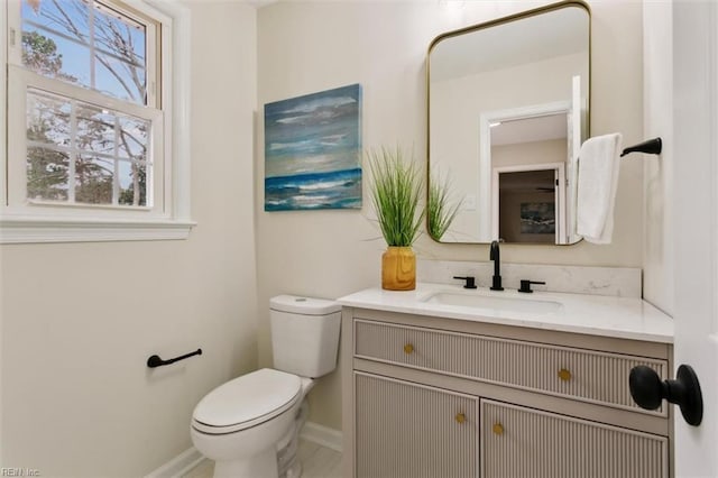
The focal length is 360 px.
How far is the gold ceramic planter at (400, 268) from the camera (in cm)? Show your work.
Edges: (398, 246), (398, 291)
True size: about 19.9 cm
Apparent size = 291 - 246 = 45 px
Depth = focal length * true size / apparent size = 360 * 19.9 / 45 = 159.2 cm
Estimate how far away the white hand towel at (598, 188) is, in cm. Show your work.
Edges: (601, 135), (591, 243)
True size: about 37.7 cm
Apparent size = sqrt((601 - 591)^2 + (243 - 135)^2) = 108 px
Depth = focal length * true size / apparent size = 360 * 37.7 / 108 = 125.7 cm
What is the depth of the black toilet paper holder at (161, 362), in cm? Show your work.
Edges: (146, 363), (202, 353)
True size: about 26.6 cm
Apparent size = sqrt((202 - 146)^2 + (363 - 353)^2) = 57 px
Depth = focal length * true size / apparent size = 360 * 26.6 / 57 = 168.0 cm
